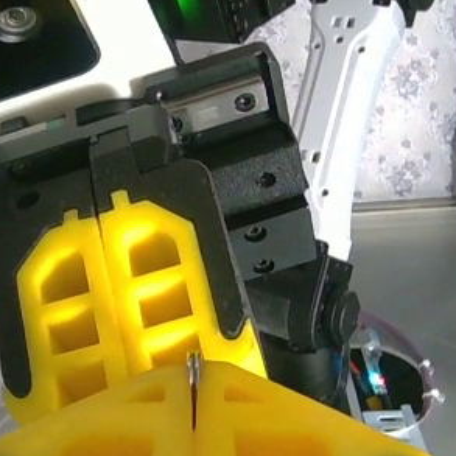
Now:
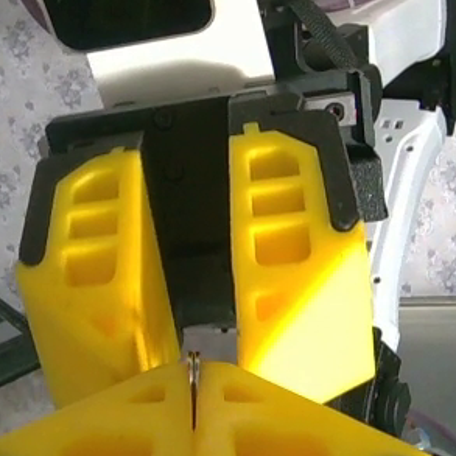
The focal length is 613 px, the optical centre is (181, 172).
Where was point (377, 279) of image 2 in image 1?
[325, 191]
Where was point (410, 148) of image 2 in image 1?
[361, 49]
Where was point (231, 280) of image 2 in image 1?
hidden
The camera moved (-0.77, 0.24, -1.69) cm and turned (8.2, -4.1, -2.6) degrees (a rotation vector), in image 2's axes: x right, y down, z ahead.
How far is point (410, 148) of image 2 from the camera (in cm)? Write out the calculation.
Same point in image 1: (361, 49)
Lens distortion: small
With the camera's turn undone = (361, 49) rotated by (-8.2, 4.1, 2.6) degrees = (410, 146)
Shift in y = 146 - 148 = -2 px, too small to triangulate
Depth by eye ~ 46.7 cm
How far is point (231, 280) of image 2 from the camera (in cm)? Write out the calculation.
Same point in image 1: hidden, so can't triangulate
Depth by eye ~ 17.4 cm
